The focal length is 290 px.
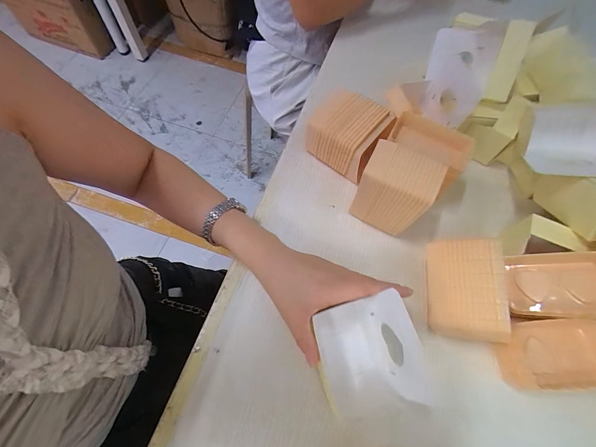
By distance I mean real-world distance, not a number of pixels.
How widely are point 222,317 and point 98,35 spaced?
1.862 meters

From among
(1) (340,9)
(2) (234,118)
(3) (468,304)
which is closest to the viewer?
(3) (468,304)

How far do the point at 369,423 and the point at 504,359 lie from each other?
0.535 ft

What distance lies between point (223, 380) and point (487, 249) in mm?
311

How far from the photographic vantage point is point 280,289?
0.985 ft

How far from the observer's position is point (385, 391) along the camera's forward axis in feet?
1.004

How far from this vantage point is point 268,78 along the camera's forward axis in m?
0.739

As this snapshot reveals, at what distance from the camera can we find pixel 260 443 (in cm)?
28.8

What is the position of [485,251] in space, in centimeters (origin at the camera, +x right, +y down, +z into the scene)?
(19.5, 3.0, 30.0)

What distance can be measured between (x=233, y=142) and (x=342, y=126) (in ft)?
3.512

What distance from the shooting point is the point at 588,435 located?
1.032 ft

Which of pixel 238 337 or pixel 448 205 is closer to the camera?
pixel 238 337

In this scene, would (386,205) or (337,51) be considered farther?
(337,51)

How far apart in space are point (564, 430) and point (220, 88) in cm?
168.4

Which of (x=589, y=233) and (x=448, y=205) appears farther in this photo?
(x=448, y=205)

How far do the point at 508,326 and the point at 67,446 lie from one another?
0.416 meters

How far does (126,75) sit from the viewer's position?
154.0cm

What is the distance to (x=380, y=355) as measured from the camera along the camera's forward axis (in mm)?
316

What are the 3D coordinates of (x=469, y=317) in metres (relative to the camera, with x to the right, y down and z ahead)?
(0.168, 0.092, 0.282)

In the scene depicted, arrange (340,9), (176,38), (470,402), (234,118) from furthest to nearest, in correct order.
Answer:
(176,38)
(234,118)
(340,9)
(470,402)

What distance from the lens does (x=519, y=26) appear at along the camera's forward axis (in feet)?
1.199

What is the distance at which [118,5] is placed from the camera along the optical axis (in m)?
1.381

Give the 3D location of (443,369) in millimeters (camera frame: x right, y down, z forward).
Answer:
(162, 163, 323)
